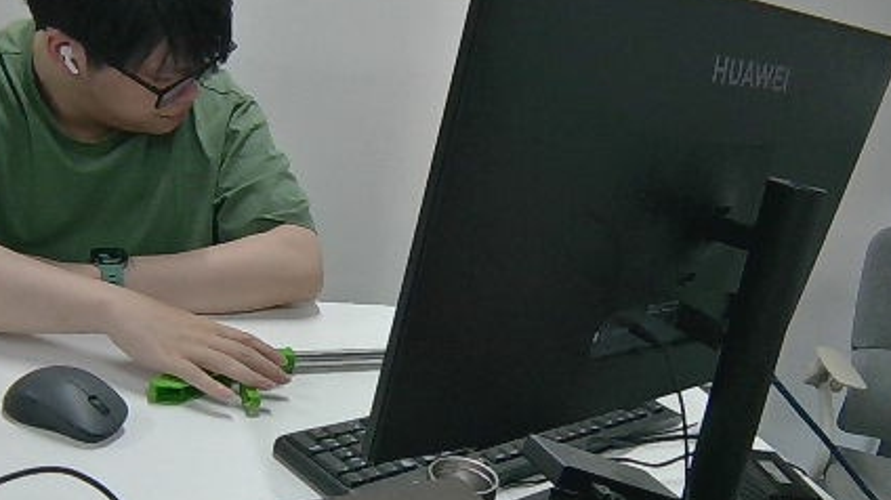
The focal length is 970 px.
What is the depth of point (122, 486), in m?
0.764
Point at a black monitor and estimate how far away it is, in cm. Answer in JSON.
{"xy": [629, 106], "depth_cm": 60.6}
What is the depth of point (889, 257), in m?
1.881
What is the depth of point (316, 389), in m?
0.989
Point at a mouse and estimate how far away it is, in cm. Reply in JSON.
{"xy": [72, 404], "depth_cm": 81.8}
